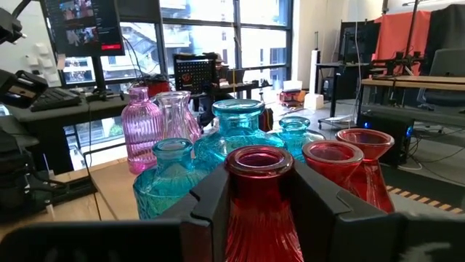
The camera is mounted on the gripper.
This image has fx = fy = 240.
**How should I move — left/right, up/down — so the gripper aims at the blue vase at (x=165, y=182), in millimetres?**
left: 62 / down: 37

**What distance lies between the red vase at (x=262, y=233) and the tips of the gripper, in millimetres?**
27

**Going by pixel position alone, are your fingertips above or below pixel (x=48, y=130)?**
below

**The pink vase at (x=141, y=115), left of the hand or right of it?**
left

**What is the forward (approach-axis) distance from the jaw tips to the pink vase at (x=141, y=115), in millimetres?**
238

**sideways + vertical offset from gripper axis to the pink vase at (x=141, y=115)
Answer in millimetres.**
left: 153 / down: 44

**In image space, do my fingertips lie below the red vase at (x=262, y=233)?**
no

